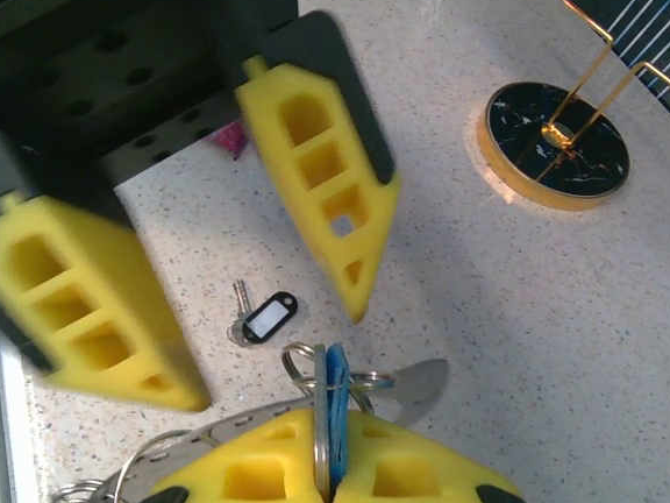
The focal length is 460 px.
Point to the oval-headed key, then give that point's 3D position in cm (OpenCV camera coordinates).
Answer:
(266, 318), at (-5.0, 4.9, 33.0)

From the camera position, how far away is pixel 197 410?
10.9cm

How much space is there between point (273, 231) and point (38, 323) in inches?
11.04

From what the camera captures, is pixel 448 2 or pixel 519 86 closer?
pixel 519 86

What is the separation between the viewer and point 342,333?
0.34 m

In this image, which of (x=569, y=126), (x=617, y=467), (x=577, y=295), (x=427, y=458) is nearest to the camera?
(x=427, y=458)

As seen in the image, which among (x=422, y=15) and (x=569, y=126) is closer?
(x=569, y=126)

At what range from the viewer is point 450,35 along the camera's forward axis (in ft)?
1.81

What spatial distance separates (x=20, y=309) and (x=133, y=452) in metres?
0.22

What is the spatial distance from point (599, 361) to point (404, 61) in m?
0.36

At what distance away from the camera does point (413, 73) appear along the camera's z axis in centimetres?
50.4

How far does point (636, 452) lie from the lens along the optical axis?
0.34m

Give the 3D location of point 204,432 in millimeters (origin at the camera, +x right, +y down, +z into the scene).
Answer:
(-84, 116, 286)

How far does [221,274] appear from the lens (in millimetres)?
345

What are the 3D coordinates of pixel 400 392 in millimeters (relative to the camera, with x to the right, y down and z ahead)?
(47, 102, 325)

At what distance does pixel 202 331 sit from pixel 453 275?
206 millimetres

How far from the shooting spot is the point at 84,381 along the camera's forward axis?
0.10 metres

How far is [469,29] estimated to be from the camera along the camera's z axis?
0.57m
